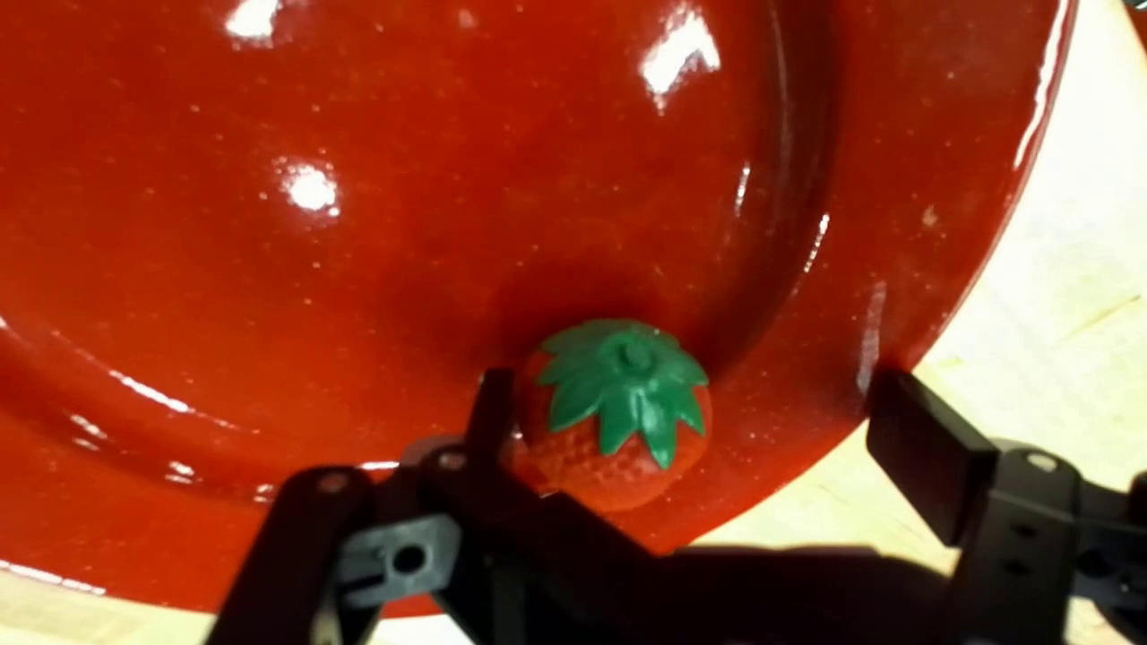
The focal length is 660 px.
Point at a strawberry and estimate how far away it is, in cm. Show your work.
Pixel: (615, 408)
Opposite edges: (546, 340), (674, 479)
Size in the image = sqrt((674 - 546)^2 + (479 - 340)^2) = 189 px
True size ≈ 4.2 cm
Depth = focal length * true size / size in the image = 660 * 4.2 / 189 = 14.7 cm
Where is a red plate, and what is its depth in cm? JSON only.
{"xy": [340, 189], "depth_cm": 13.5}
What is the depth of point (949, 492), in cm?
12.8
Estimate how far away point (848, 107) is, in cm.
12.6
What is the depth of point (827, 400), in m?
0.160
